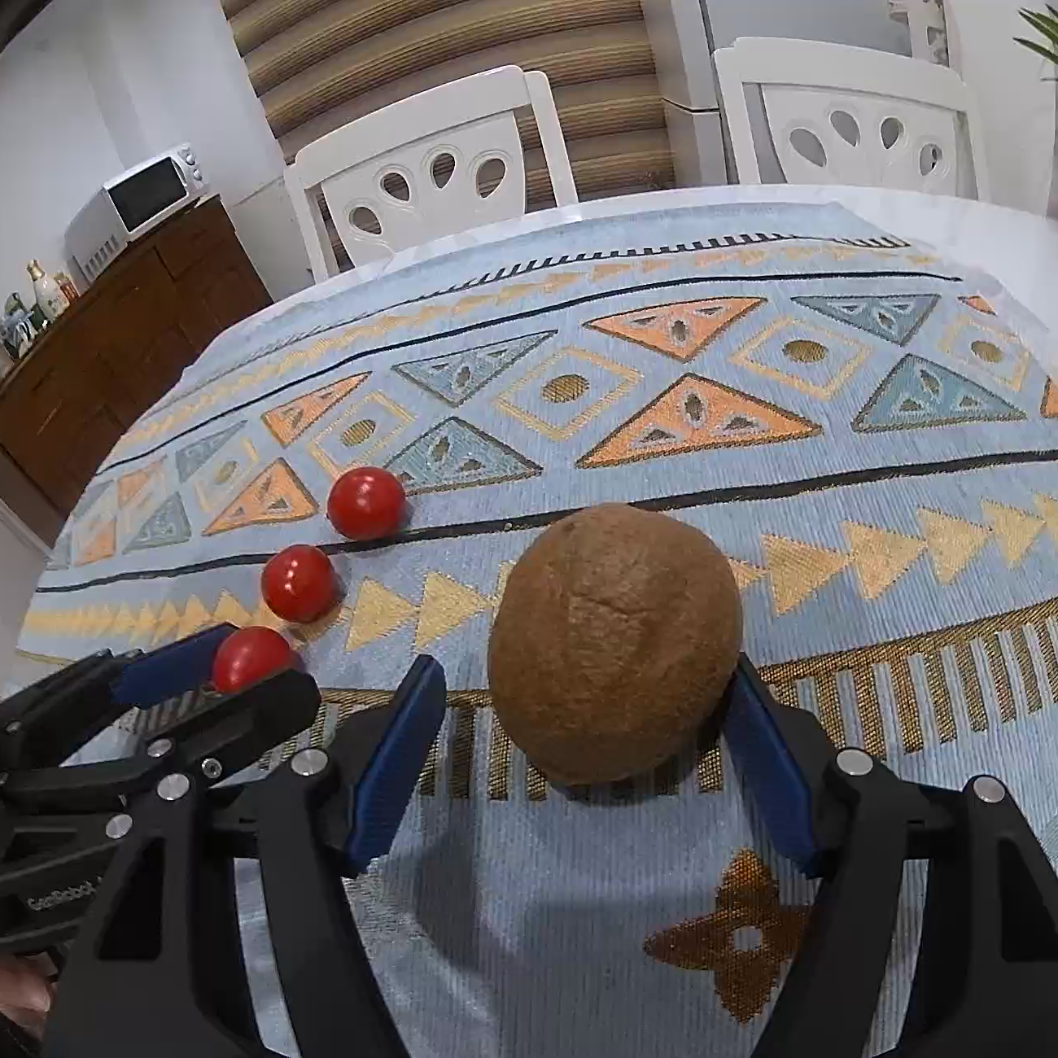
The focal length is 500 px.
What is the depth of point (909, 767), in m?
0.094
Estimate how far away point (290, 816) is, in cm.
5.9
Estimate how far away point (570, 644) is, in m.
0.091
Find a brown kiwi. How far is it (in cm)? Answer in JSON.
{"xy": [615, 640], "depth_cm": 9.0}
